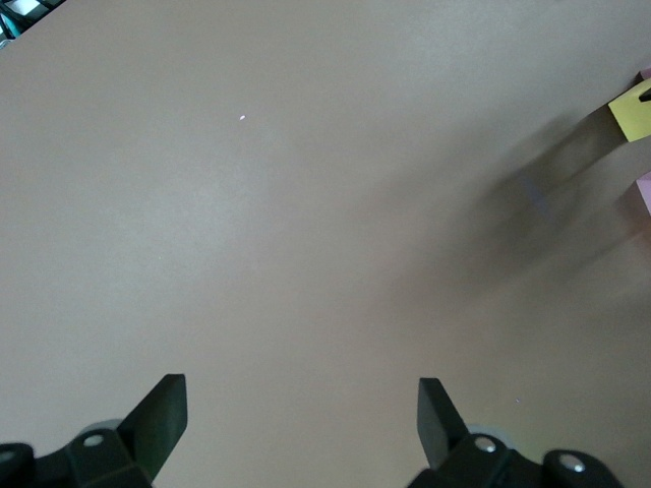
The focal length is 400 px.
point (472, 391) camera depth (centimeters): 63.7
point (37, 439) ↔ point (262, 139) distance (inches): 23.7
